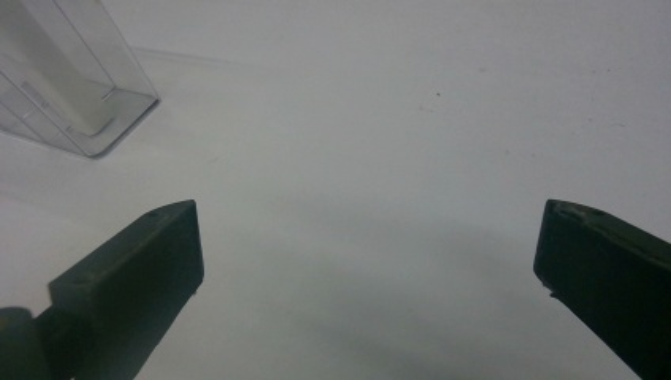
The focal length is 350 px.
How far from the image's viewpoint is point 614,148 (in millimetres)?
163

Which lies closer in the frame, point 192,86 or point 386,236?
point 386,236

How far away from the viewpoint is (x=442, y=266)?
13.7 cm

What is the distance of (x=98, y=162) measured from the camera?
197mm

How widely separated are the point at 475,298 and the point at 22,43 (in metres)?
0.22

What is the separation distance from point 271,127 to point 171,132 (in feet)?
0.20

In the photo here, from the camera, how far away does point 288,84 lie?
221 millimetres

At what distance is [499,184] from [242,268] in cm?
12.1

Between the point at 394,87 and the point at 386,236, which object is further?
the point at 394,87

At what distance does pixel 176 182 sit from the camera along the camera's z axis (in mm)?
180

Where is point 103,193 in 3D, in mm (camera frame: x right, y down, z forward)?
(-123, 2, 182)

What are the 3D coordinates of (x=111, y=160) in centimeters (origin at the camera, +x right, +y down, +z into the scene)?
(-12.8, -1.7, 19.7)

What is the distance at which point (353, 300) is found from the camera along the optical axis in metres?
0.13

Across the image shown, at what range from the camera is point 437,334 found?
0.12 m

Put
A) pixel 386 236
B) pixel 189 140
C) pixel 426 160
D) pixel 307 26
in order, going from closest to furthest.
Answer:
1. pixel 386 236
2. pixel 426 160
3. pixel 189 140
4. pixel 307 26

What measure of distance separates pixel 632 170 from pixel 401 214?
4.22 inches

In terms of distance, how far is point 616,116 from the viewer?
17.5 cm
